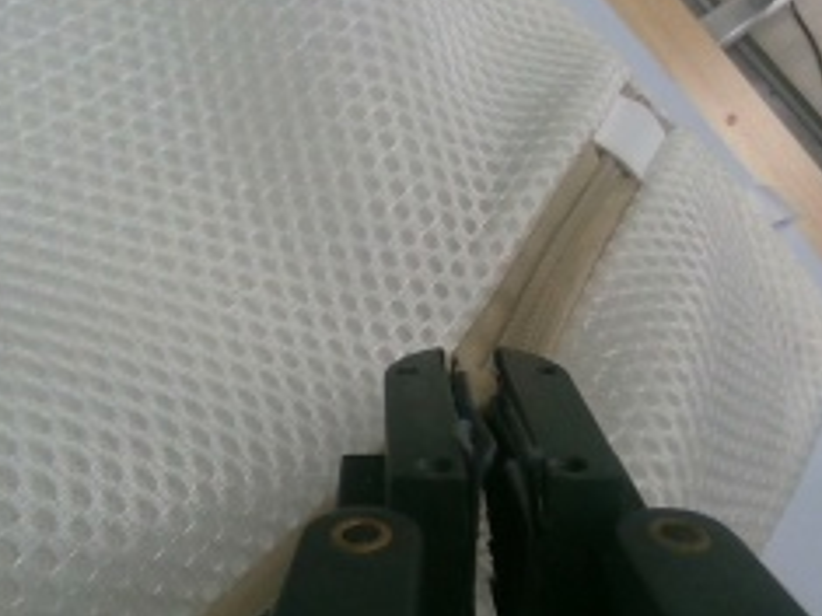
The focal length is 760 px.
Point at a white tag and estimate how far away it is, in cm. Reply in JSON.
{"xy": [631, 124], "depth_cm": 15.5}
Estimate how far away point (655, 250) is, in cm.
13.6
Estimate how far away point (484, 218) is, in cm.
12.4
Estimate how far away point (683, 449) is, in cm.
11.7
